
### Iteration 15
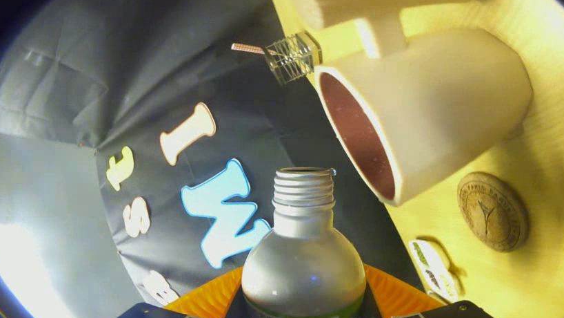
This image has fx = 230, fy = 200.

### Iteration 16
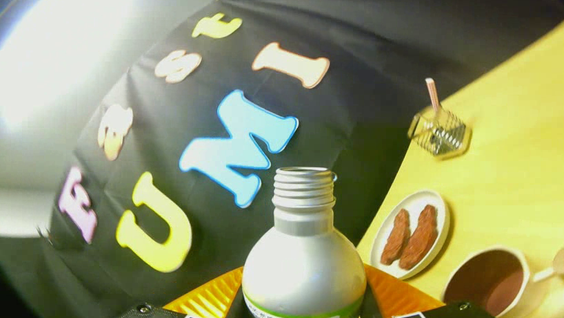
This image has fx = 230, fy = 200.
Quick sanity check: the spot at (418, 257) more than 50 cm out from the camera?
No
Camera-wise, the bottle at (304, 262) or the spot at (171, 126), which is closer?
The bottle at (304, 262)
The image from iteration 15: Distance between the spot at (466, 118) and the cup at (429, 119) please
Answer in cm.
2.2 cm
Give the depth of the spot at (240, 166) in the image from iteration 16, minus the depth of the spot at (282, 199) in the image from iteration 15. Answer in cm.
56.8 cm
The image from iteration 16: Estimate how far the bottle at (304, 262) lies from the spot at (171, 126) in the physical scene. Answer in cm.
78.6 cm
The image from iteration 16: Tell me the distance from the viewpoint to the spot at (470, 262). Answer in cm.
11.3 cm
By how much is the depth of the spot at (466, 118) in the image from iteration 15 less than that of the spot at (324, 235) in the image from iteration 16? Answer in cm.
2.7 cm
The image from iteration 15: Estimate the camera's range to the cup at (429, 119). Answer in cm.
6.8 cm
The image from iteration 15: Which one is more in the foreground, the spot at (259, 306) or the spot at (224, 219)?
The spot at (259, 306)
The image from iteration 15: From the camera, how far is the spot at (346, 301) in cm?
8.1 cm
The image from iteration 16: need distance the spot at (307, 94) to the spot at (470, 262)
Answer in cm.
71.2 cm
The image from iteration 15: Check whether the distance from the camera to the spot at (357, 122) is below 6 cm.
No
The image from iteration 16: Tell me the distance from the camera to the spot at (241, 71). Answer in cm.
78.8 cm
